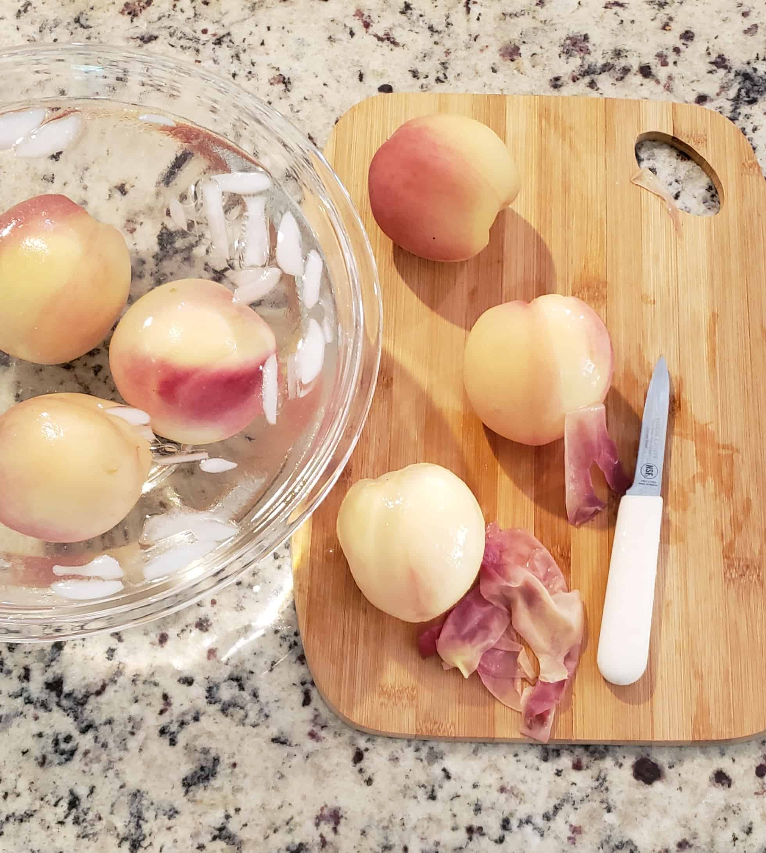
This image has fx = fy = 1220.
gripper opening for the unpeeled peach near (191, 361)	3.2 inches.
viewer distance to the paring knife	26.6 inches.
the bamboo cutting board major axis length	14.5 inches.
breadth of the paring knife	1.0 inches.
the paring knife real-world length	7.1 inches.
